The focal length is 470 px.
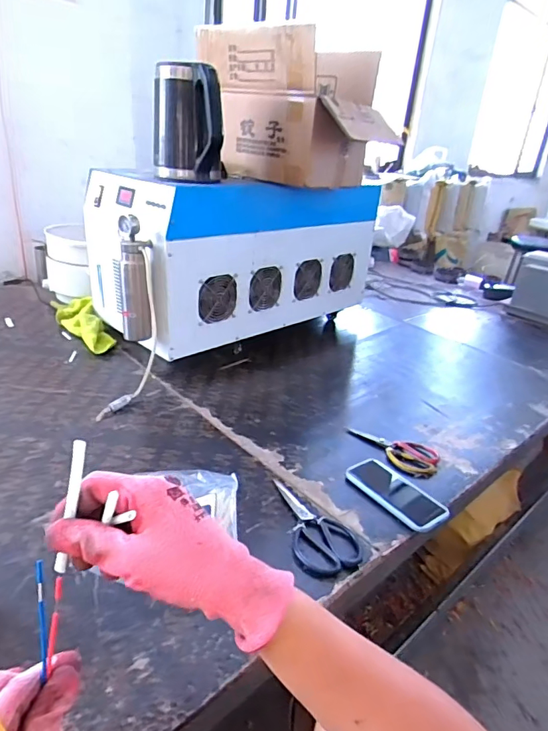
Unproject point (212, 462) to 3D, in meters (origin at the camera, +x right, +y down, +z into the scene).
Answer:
(-0.108, 0.171, 0.836)

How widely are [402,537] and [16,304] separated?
126.0 centimetres

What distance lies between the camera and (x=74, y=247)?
53.20 inches

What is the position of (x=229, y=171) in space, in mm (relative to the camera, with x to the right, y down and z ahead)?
(-111, -480, 1171)

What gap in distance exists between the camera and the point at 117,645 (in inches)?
20.65

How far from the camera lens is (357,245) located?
1410 millimetres

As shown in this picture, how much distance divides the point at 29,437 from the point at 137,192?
21.96 inches

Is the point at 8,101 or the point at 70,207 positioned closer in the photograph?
the point at 8,101

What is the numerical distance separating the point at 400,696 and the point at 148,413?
75.2 cm

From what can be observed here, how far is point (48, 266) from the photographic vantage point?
4.718 ft

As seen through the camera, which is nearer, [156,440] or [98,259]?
[156,440]

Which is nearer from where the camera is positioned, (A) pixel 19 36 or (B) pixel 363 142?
(B) pixel 363 142

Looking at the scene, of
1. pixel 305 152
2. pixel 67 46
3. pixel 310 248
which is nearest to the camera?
pixel 305 152

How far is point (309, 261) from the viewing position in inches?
51.27

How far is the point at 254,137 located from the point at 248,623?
1084 mm

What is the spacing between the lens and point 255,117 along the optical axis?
3.605 feet

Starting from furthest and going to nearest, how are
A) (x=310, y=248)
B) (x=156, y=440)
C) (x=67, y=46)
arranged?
1. (x=67, y=46)
2. (x=310, y=248)
3. (x=156, y=440)

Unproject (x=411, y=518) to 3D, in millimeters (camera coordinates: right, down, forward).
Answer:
(213, 238, 737)

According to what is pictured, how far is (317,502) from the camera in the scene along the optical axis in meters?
0.76

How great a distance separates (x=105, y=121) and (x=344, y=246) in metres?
0.95

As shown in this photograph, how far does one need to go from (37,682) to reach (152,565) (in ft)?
0.45

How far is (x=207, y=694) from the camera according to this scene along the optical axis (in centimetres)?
48.9

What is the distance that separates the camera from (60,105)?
150.8cm
